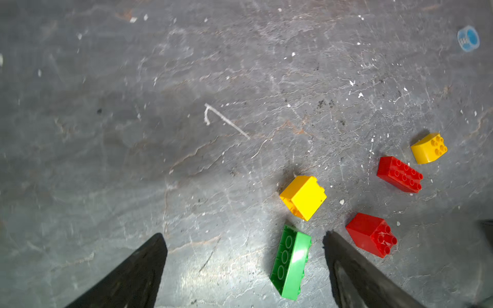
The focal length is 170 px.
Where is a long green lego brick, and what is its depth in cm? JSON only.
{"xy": [291, 258], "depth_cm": 18.7}
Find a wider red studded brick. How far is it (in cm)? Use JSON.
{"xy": [396, 172], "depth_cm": 25.9}
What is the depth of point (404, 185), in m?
0.262
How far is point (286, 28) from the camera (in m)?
0.261
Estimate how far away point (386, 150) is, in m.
0.286
